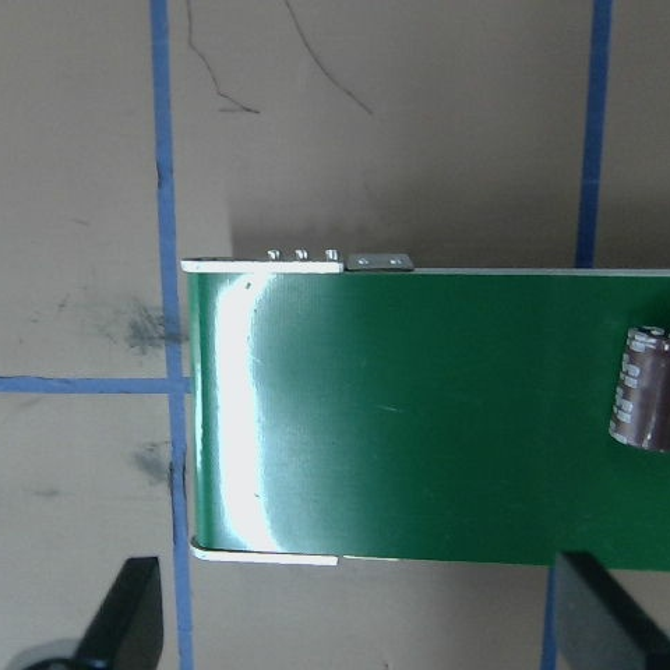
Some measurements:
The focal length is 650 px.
what correction lines the end effector up with the capacitor? horizontal and vertical
(in cm)

right 14.9 centimetres, up 3.2 centimetres

What's the approach-axis offset to the capacitor from the fingertips? (in cm)

approx. 13.5 centimetres

